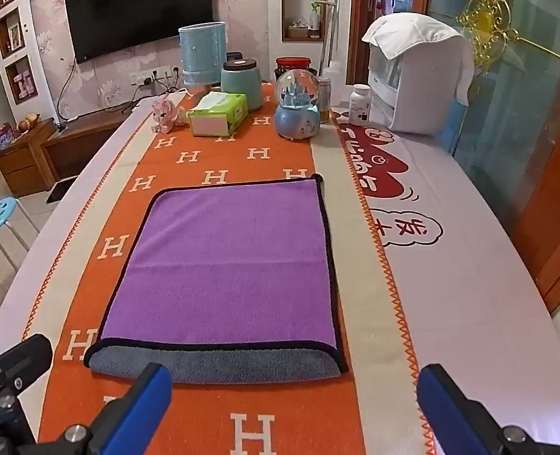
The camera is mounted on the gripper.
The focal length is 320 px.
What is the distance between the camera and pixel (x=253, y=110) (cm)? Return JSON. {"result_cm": 83.0}
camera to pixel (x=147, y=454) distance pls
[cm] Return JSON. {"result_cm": 23.5}
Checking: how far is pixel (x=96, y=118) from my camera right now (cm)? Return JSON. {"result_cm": 206.7}
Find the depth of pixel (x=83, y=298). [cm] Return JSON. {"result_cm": 38.5}
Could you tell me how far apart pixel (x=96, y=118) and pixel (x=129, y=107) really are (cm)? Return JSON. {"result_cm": 27.7}
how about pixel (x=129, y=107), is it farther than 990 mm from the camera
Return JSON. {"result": true}
